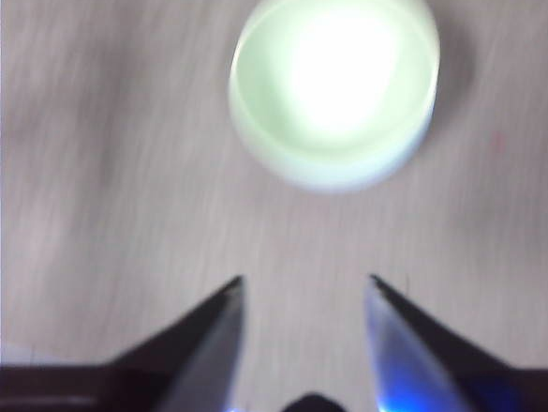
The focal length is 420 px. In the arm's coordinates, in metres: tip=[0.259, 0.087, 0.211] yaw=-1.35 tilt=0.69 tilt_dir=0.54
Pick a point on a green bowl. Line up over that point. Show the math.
Green bowl: pixel (333, 78)
Where the gripper would land: (371, 308)
Offset right in the image ≈ -0.021 m
Offset up in the image ≈ 0.178 m
Image right, in the arm's axes = (cos(yaw), sin(yaw)) = (cos(-1.35), sin(-1.35)) = (0.219, -0.976)
Image up, in the arm's axes = (-sin(yaw), cos(yaw)) = (0.976, 0.219)
Move = offset right * image right + offset up * image up = -0.021 * (0.219, -0.976) + 0.178 * (0.976, 0.219) = (0.169, 0.059) m
Goal = tip + move = (0.259, 0.087) + (0.169, 0.059) = (0.428, 0.146) m
Length of the move = sqrt(0.169^2 + 0.059^2) = 0.179 m
Lined up to begin with (within 0.02 m)? 0.179 >= 0.02, so no
